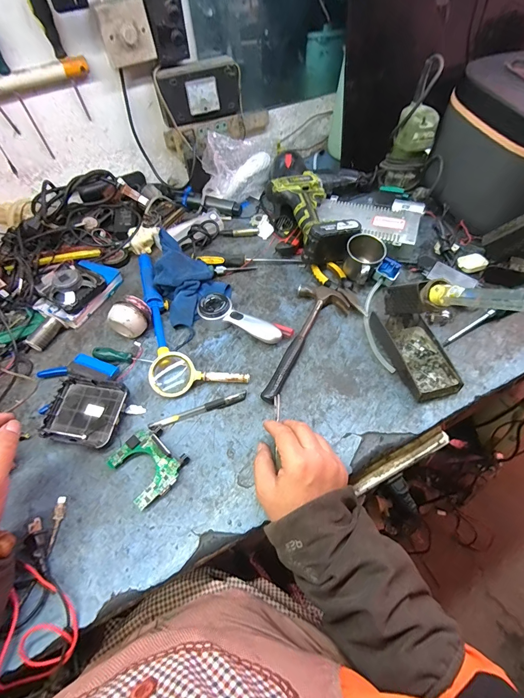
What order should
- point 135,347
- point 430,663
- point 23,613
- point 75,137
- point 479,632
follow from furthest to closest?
1. point 479,632
2. point 75,137
3. point 135,347
4. point 23,613
5. point 430,663

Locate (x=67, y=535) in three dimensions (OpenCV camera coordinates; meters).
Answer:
(-0.236, 0.227, 0.411)

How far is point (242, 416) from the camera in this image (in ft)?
1.62

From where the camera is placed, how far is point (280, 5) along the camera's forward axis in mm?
719

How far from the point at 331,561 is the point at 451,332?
0.41m

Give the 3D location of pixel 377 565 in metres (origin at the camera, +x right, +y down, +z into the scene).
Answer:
(0.117, 0.219, 0.342)

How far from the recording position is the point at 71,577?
15.09 inches

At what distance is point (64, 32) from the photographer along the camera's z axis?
0.60 meters

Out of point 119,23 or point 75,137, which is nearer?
point 119,23

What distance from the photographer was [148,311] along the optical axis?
58.9 centimetres

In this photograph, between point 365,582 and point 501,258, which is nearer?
point 365,582

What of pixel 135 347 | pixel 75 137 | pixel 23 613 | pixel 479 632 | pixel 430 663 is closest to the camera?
pixel 430 663

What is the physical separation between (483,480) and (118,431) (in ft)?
3.81

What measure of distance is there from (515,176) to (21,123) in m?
0.95

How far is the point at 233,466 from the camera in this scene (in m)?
0.45

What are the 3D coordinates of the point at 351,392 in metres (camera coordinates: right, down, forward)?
(0.134, 0.065, 0.507)

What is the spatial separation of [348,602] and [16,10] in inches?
38.89

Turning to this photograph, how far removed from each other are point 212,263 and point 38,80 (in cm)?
46.4

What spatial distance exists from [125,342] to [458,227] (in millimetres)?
689

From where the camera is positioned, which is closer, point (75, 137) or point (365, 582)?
point (365, 582)

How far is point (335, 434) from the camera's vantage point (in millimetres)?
467

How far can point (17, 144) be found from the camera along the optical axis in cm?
69.7

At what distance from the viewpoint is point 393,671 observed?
305 mm
